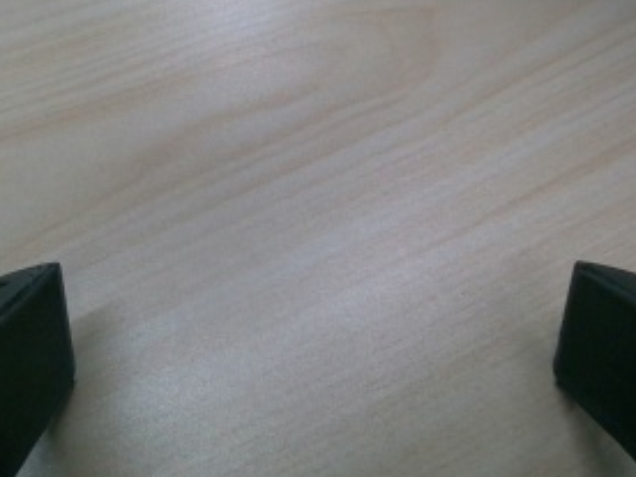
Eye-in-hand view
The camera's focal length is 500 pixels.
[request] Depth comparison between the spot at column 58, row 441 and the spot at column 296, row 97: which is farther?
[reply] spot at column 296, row 97
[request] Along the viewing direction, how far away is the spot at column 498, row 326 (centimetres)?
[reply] 10.9
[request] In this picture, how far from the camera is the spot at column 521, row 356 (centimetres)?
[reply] 10.7
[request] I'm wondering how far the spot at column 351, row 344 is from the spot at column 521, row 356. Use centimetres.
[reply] 3.5
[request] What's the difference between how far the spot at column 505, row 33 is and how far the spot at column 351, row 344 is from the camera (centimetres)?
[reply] 4.6
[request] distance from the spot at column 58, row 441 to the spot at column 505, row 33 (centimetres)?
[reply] 15.4
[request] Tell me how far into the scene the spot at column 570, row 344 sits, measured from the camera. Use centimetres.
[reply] 8.7
